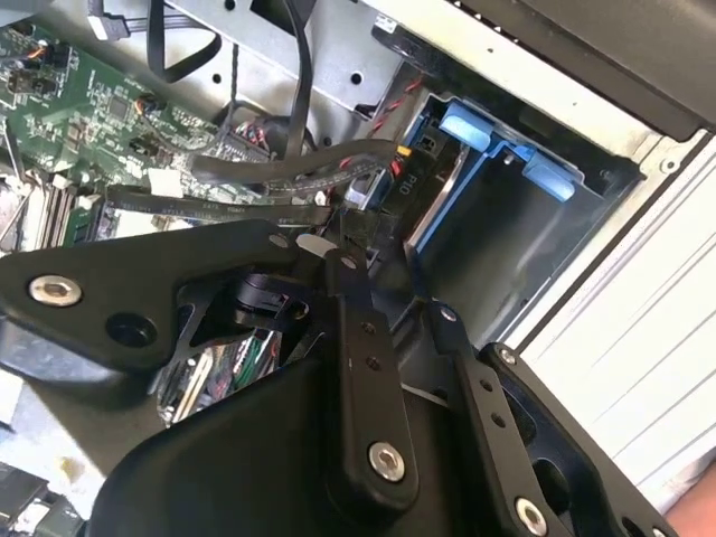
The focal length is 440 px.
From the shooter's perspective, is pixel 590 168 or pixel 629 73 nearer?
pixel 629 73

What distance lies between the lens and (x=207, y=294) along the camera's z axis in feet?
0.29

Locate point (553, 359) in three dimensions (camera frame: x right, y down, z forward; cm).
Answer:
(15.7, 7.4, 35.2)

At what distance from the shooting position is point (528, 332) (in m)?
0.15

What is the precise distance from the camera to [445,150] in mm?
147

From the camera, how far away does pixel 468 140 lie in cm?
13.7

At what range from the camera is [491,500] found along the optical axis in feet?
0.22

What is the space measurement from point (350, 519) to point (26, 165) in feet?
1.17

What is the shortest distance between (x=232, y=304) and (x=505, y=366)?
68mm

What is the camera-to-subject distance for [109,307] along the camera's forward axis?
0.225ft

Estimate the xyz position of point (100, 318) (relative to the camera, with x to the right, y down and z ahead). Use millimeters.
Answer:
(-39, 8, 66)

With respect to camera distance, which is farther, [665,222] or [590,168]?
[665,222]

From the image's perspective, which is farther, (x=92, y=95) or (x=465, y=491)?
(x=92, y=95)

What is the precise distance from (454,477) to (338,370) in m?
0.03

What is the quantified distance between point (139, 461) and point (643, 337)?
14.70 inches

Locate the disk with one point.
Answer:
(437, 214)

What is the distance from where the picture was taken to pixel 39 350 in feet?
0.20

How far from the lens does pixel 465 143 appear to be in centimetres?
14.8
